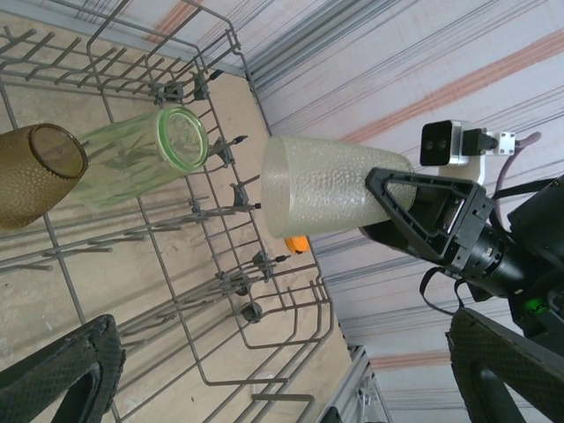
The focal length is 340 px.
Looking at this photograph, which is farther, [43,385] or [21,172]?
[21,172]

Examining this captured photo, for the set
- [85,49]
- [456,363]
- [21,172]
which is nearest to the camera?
[456,363]

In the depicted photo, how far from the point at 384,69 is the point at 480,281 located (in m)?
0.548

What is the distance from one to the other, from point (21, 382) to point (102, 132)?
1.003 feet

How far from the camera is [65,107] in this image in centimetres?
42.4

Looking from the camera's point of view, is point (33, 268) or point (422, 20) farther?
point (422, 20)

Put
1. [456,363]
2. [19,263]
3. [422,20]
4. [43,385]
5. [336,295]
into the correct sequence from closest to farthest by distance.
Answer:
1. [43,385]
2. [456,363]
3. [19,263]
4. [422,20]
5. [336,295]

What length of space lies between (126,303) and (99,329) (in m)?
0.360

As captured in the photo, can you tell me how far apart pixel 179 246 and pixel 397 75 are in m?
0.557

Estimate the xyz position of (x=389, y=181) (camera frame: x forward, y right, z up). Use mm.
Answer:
(252, 81, 21)

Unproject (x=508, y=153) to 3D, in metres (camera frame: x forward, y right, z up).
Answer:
(0.295, 0.200, 0.048)

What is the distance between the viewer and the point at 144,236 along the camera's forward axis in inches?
17.91

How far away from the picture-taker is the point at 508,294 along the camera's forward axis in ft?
1.048

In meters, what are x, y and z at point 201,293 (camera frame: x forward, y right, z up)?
(0.495, -0.111, -0.122)

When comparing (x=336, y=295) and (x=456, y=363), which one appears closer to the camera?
(x=456, y=363)

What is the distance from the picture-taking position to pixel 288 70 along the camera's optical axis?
2.716 feet

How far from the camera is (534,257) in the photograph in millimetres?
306

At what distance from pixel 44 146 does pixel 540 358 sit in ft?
1.024

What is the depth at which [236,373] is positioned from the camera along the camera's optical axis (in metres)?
0.504

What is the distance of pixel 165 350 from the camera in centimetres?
42.6

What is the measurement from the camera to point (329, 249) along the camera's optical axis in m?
0.853

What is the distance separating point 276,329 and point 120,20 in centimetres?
51.6

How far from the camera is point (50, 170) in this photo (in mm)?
259
